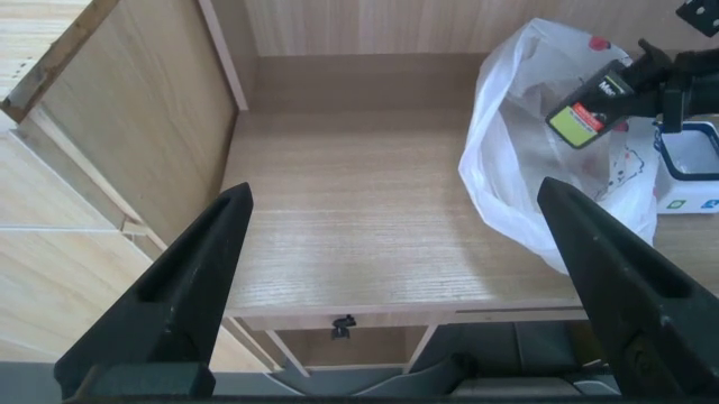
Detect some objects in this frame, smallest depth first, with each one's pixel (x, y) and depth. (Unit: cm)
1. white plastic container: [688, 176]; 45.9 cm
2. white plastic bag: [510, 148]; 50.6 cm
3. wooden cabinet: [346, 122]; 58.1 cm

